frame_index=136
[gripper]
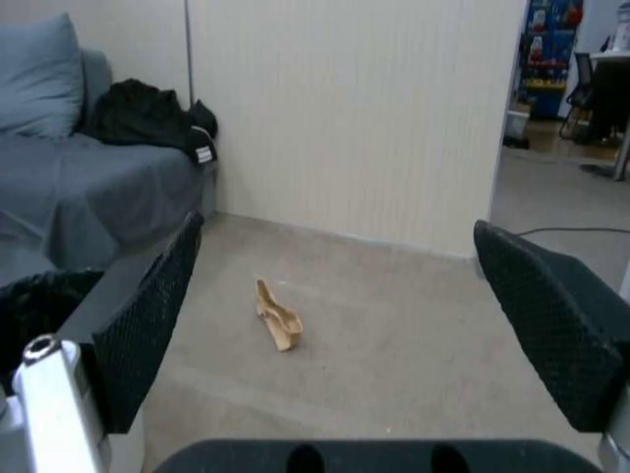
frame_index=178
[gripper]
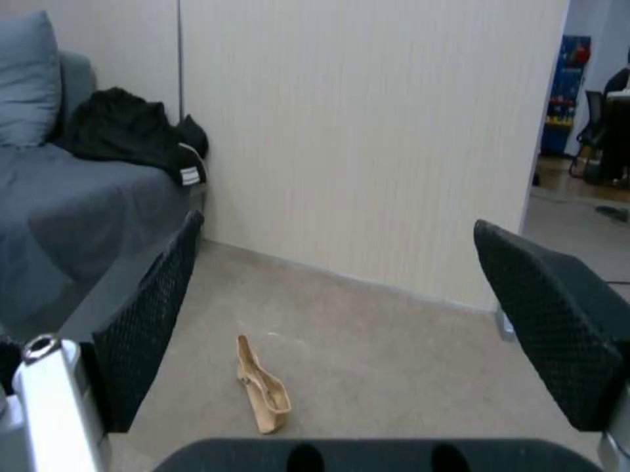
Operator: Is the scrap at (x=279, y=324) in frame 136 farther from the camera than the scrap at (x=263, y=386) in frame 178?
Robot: yep
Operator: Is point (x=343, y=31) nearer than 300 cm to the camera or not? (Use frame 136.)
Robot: yep
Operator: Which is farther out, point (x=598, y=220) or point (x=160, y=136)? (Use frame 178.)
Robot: point (x=598, y=220)
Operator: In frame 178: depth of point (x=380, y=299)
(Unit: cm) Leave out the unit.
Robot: 118
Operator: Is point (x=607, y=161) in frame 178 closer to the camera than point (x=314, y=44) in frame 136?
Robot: nope
